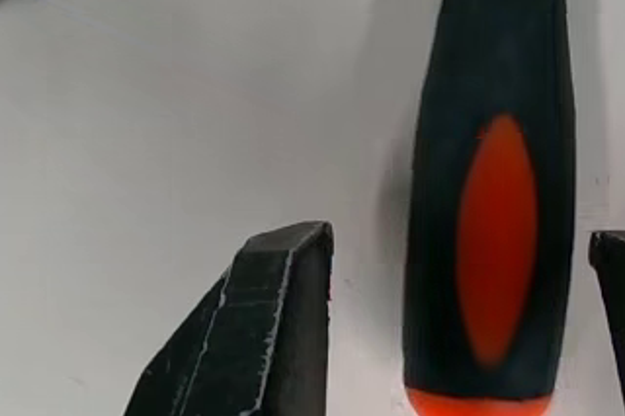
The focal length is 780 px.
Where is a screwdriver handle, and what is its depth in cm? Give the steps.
Location: (483, 223)
Opposite edges: (421, 117), (573, 126)
Size in the image = √((573 − 421)² + (126 − 117)²) = 152 px
Physical size ≈ 2.2 cm
Depth = focal length × physical size / size in the image = 780 × 2.2 / 152 = 11.3 cm
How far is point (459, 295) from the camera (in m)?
0.11
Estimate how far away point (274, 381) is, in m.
0.07
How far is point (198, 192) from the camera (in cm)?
12.4
